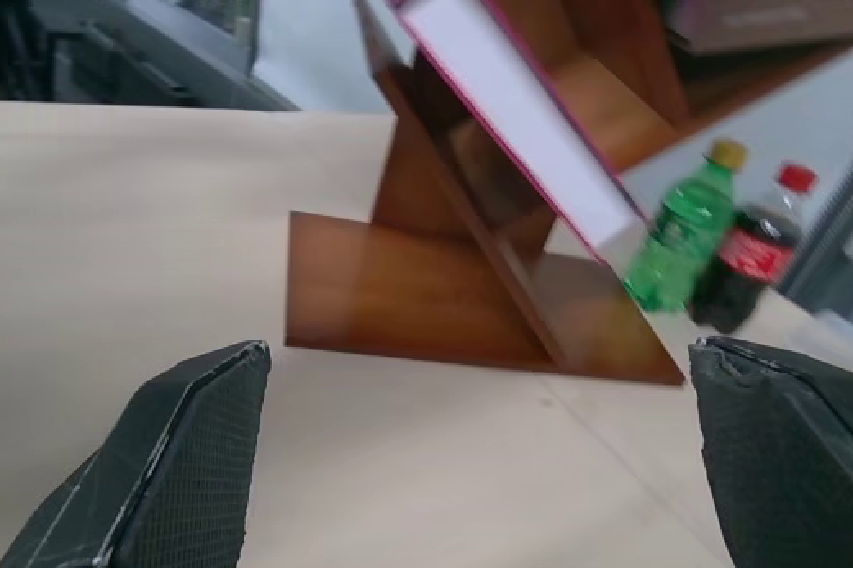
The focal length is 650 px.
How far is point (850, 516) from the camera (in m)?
0.063
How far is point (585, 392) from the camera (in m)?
0.440
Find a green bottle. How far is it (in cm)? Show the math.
Location: (681, 238)
Edges: (644, 310), (734, 142)
Size in pixels = √((734 - 644)² + (310 - 142)²) = 191 px
True size ≈ 15.5 cm
Depth = focal length × true size / size in pixels = 650 × 15.5 / 191 = 52.7 cm
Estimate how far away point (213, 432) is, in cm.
7.9
